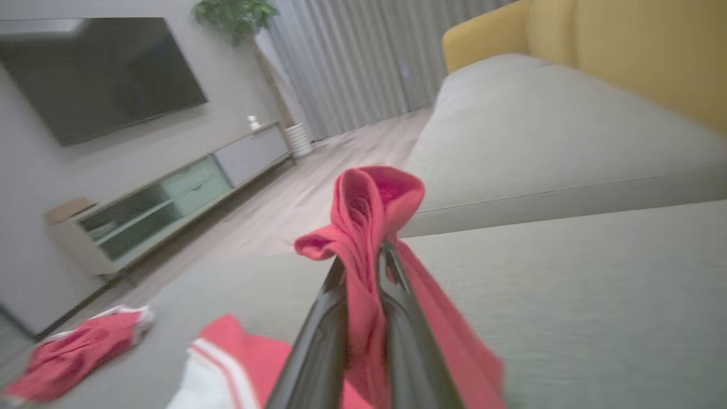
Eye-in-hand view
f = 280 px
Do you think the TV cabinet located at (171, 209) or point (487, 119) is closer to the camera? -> Point (487, 119)
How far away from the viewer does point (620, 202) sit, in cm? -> 37.0 centimeters
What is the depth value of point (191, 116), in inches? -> 95.5 inches
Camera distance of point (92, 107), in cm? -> 170.4 centimeters
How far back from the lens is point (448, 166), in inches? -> 21.9 inches
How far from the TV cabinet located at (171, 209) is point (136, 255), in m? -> 0.391 meters
